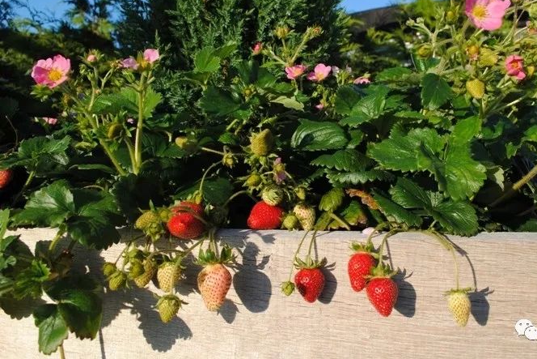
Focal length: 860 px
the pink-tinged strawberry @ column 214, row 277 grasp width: 2.3 centimetres
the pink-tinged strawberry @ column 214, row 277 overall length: 4.6 centimetres
